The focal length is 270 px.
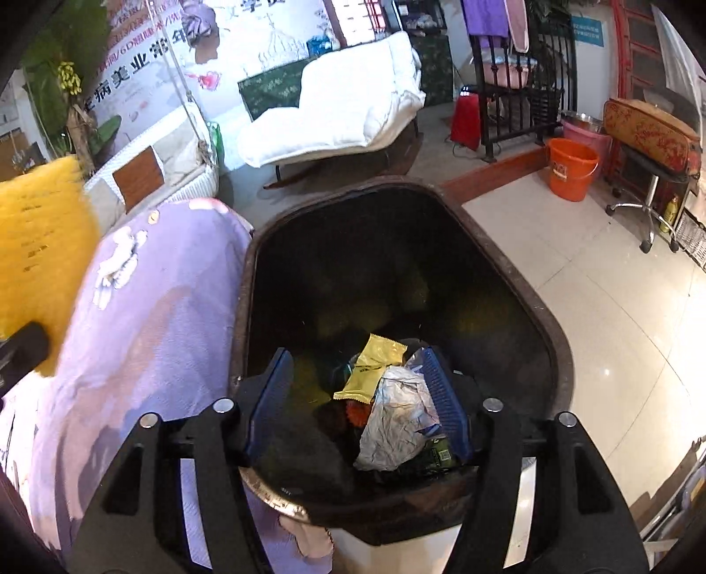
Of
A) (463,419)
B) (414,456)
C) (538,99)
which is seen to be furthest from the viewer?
(538,99)

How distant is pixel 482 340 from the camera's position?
230mm

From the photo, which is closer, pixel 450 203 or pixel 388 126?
pixel 450 203

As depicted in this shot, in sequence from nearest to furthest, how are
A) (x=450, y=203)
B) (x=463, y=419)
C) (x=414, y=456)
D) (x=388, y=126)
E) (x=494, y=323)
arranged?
(x=463, y=419) → (x=494, y=323) → (x=450, y=203) → (x=414, y=456) → (x=388, y=126)

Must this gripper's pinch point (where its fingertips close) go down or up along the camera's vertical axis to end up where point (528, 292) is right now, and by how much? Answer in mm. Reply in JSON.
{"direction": "up", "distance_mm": 32}

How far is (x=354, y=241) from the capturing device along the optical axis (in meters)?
0.325

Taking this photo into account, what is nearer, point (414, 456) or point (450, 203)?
point (450, 203)

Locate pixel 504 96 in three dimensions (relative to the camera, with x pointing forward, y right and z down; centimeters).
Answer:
(99.2, 74.7, -96.6)

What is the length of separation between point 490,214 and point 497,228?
10.2 cm

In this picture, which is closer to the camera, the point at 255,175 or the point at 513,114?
the point at 513,114

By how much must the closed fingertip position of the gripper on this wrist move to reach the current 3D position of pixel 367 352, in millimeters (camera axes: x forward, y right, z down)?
(310, 14, 73)

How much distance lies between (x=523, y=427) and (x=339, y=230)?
280 millimetres

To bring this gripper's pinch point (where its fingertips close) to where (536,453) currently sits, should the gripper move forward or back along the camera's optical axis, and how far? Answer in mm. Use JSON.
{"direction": "back", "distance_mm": 71}

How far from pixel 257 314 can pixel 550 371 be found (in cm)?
21.5

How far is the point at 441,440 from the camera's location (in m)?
0.281

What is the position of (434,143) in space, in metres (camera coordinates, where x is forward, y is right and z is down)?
(1.411, 0.454, -0.840)

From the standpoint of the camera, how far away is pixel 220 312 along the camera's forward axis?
19.6 cm

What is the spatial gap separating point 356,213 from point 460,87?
2.625 m

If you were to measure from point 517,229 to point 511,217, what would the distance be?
8.1 cm

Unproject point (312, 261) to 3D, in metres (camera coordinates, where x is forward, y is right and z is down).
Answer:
(0.329, -0.056, -0.029)

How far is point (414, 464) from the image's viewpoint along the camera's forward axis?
0.275 m

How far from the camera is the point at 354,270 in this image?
1.162ft

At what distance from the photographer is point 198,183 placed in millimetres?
1103

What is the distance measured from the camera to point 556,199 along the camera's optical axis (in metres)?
1.062

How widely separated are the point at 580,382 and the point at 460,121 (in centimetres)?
138.9

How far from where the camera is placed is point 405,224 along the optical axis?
0.999ft

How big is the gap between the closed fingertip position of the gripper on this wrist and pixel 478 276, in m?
0.132
